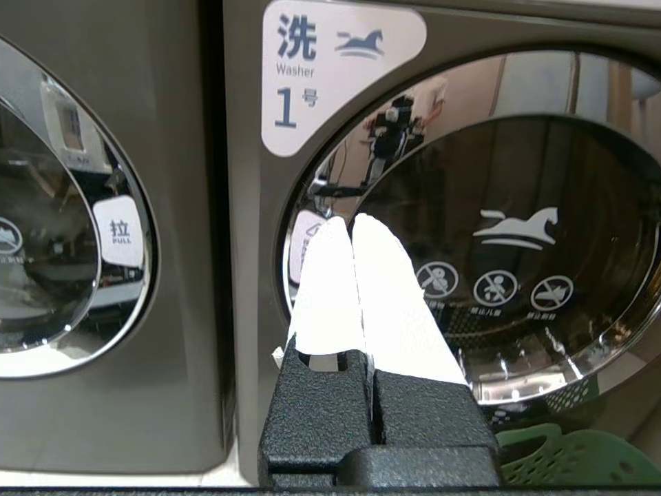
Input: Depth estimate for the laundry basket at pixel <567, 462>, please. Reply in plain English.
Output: The laundry basket at pixel <567, 462> lies at roughly 29.8 inches from the camera.
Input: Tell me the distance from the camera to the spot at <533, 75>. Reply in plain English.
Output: The camera sees the spot at <533, 75> at a depth of 16.8 inches.
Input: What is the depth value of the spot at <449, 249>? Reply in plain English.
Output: The spot at <449, 249> appears at a camera distance of 21.5 inches.
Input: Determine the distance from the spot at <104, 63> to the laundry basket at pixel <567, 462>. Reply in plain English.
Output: The straight-line distance between the spot at <104, 63> and the laundry basket at pixel <567, 462> is 34.9 inches.
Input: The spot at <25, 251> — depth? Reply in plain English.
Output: The depth of the spot at <25, 251> is 22.5 inches.
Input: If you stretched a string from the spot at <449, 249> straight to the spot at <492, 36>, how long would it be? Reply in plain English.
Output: The vector from the spot at <449, 249> to the spot at <492, 36> has a length of 9.4 inches.
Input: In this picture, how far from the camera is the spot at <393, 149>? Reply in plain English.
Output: From where the picture was taken, the spot at <393, 149> is about 18.5 inches away.
